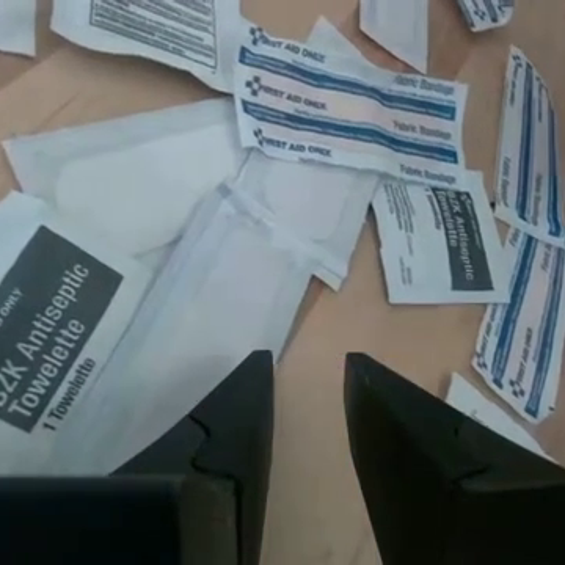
Question: Tell me the gap between the fingertips and the folded white packet at x=228, y=275. Reply in plain English.
Answer: 3 centimeters, roughly.

Question: How far across, left or right, is the strip at x=352, y=104 from the jaws? Reply in plain English.
Answer: 2 centimeters to the right or so.

Question: From where this photo was taken, how far away is the strip at x=352, y=104? Reply in plain English.
Answer: Roughly 17 centimeters from the viewpoint.

